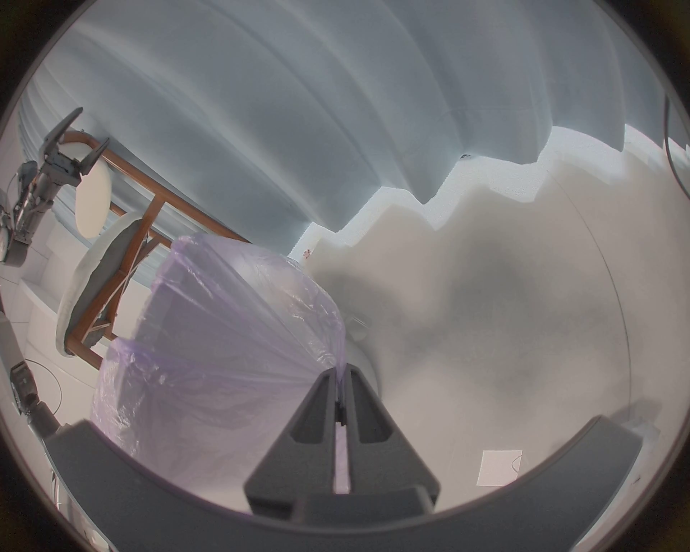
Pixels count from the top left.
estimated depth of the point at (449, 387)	15.6 centimeters.
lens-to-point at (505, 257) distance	17.2 centimeters.
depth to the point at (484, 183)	22.8 centimeters.
